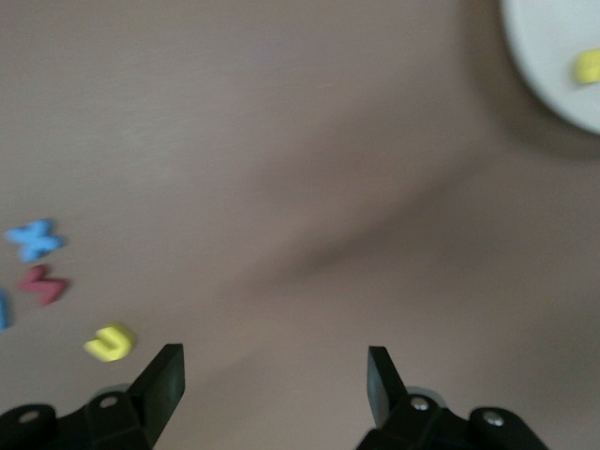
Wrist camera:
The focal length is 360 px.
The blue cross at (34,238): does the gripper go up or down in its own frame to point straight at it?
Up

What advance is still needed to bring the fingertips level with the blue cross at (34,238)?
0.086 meters

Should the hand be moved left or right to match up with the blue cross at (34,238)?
Left

